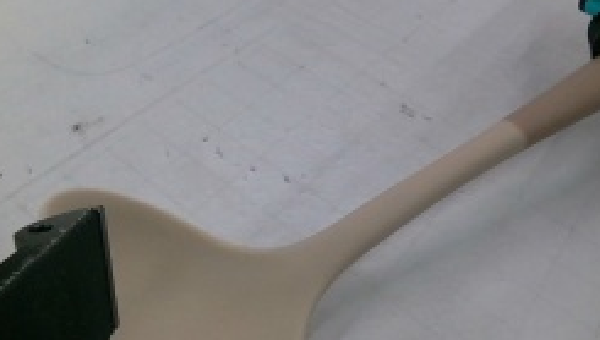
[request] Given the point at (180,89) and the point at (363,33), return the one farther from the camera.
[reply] The point at (363,33).
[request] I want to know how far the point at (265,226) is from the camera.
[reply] Approximately 20.2 cm.
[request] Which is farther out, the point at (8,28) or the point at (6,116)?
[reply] The point at (8,28).
